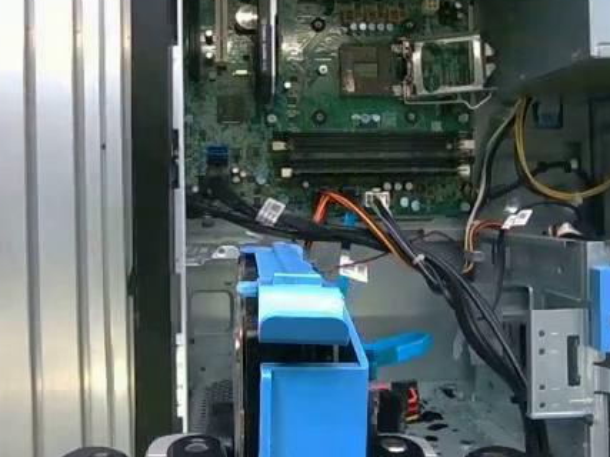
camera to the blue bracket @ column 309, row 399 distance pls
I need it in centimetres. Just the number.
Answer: 11.1
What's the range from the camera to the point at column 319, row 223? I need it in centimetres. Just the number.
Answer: 39.0
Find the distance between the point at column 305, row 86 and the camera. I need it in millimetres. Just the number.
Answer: 452
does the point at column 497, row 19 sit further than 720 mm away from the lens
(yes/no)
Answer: no
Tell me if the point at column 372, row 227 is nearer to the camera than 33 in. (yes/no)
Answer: yes
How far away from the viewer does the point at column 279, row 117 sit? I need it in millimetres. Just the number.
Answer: 450
